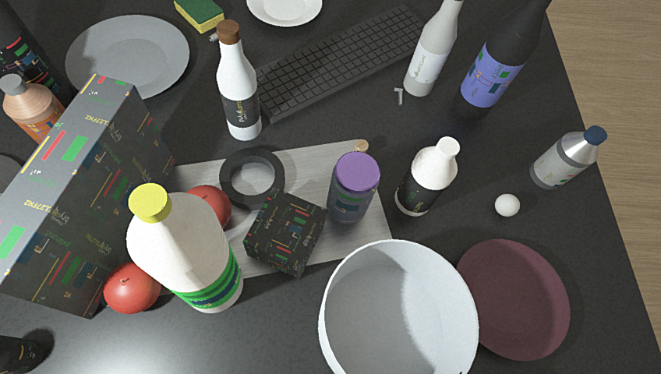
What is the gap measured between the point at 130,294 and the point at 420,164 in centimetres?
43.9

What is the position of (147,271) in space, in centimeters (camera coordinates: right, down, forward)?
(-17.4, 8.0, 37.0)

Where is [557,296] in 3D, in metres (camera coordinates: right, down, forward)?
(0.362, 0.174, 0.619)

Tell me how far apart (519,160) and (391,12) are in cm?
43.1

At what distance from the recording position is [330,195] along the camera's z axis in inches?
23.93

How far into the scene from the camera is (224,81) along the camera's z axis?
585mm

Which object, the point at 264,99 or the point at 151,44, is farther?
the point at 151,44

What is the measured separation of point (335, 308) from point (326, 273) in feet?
0.18

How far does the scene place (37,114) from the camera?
0.59m

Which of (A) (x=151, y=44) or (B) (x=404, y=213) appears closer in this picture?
(B) (x=404, y=213)

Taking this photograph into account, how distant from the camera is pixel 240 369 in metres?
0.55

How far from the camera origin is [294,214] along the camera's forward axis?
58.4 cm

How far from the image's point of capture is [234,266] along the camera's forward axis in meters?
0.50

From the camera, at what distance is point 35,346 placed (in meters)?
0.52

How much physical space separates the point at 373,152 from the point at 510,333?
37.4 cm

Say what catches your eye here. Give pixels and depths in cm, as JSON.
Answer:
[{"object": "bottle", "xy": [428, 177], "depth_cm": 56.6}, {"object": "ball", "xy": [507, 205], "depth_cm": 66.4}, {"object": "plate", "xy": [515, 299], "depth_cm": 62.5}]

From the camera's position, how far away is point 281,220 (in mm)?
578

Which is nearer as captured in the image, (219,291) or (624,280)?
(219,291)
